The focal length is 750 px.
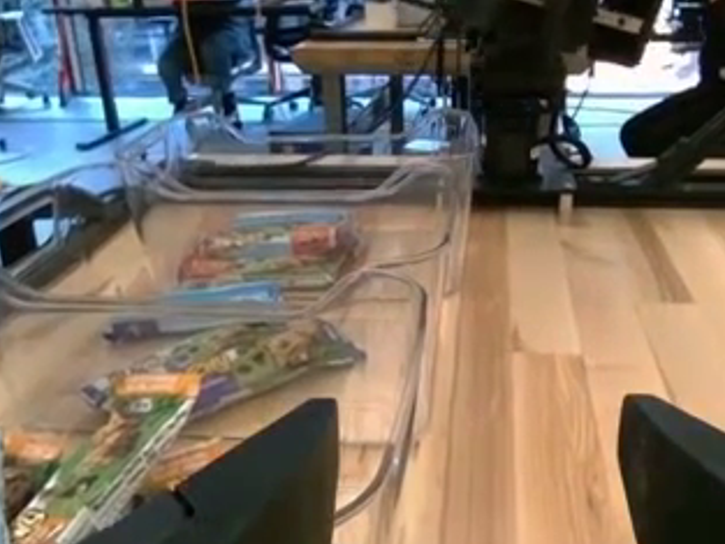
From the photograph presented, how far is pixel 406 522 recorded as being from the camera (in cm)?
33.2

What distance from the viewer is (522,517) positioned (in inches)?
12.93

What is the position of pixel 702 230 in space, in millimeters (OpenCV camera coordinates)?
(304, -37, 649)

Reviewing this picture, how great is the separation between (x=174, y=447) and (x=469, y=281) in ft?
0.93

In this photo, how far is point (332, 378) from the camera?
446 millimetres

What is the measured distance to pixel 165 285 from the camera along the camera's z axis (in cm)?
58.3

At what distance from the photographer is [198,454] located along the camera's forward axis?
0.36 meters

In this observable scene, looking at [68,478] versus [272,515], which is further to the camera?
[68,478]

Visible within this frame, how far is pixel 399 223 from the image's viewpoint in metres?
0.68

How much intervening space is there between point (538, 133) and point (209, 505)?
2.250ft

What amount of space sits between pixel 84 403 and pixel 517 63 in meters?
0.47

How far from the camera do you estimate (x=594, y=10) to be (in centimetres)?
52.0

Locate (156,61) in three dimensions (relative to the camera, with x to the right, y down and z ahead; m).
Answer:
(-1.110, -1.140, 4.203)

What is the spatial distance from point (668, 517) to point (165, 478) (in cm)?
28.7

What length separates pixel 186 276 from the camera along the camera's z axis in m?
0.58

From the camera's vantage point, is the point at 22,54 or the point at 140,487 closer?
the point at 140,487

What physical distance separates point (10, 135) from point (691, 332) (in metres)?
4.70

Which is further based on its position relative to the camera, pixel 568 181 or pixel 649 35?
pixel 568 181

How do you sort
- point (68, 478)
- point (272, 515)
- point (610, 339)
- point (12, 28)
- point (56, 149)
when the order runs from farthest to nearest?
point (12, 28) → point (56, 149) → point (610, 339) → point (68, 478) → point (272, 515)

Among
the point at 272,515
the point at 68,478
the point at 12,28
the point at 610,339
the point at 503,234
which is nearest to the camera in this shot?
the point at 272,515

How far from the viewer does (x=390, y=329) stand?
500 mm

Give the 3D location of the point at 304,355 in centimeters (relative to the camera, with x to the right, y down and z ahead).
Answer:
(-3.4, 5.0, 45.1)

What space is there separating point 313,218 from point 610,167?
13.46 inches
